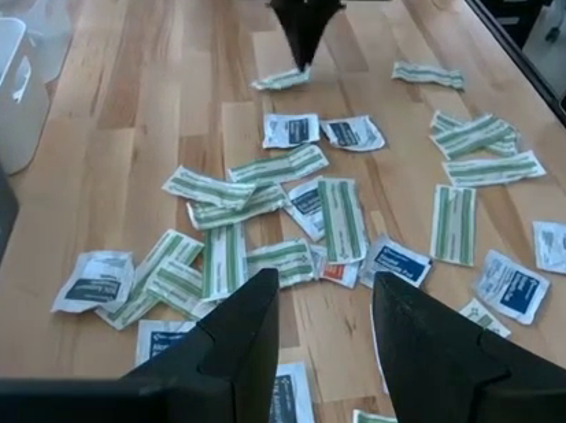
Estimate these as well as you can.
Compared with the jaws, is the white packet at (509, 286) on the left or the right?
Answer:
right
tcp to the green-and-white bandage strip at (281, 169) along the approach axis, how far
[cm]
Answer:
approx. 30.6 cm
Do you need to move left to be aligned with the green-and-white bandage strip at (281, 169)?
Answer:
yes
Give the along-axis distance from the fingertip plane to the white packet at (509, 286). [cm]
Answer:
approx. 20.7 cm
